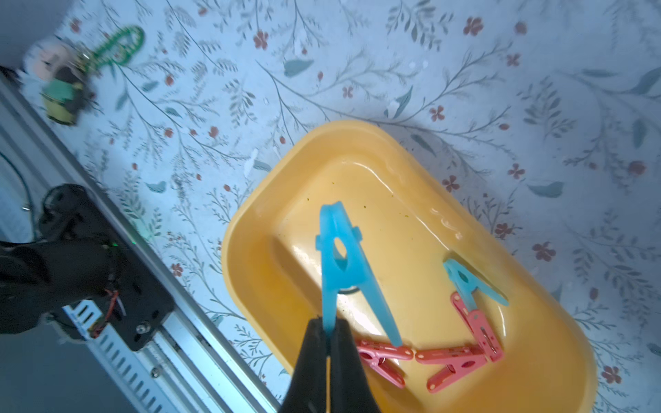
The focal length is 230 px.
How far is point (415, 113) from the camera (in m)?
0.22
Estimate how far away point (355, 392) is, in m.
0.06
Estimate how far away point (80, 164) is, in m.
0.28
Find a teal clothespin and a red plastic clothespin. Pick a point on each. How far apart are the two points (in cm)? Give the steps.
Teal clothespin: pixel (467, 283), depth ≈ 19.7 cm
Red plastic clothespin: pixel (473, 319), depth ≈ 19.6 cm
Offset across the image ≈ 2.9 cm
Depth offset = 19.7 - 19.6 = 0.1 cm
Distance = √(offset across the image² + depth offset²) = √(2.9² + 0.1²) = 2.9 cm
